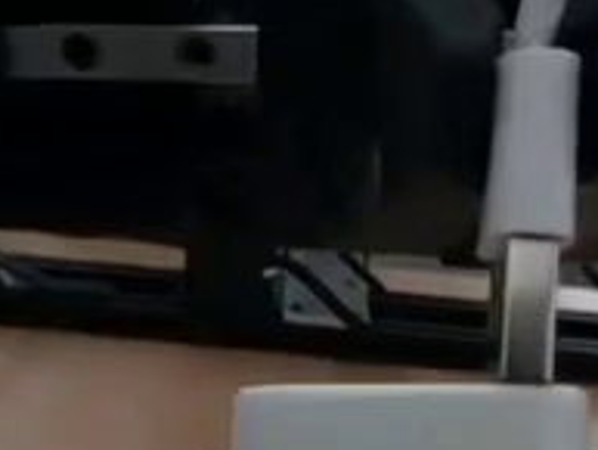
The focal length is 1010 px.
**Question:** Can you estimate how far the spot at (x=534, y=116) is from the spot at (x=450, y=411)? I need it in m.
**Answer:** 0.027 m

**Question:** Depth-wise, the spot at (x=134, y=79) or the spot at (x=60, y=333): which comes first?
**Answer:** the spot at (x=134, y=79)

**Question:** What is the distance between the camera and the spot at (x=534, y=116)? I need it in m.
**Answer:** 0.089 m

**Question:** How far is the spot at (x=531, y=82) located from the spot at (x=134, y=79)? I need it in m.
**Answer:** 0.103 m

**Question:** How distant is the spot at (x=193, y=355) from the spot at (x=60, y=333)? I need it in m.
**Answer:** 0.078 m

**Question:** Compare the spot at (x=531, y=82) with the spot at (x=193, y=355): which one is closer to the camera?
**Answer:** the spot at (x=531, y=82)

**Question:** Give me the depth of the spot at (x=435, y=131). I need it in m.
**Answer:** 0.102 m

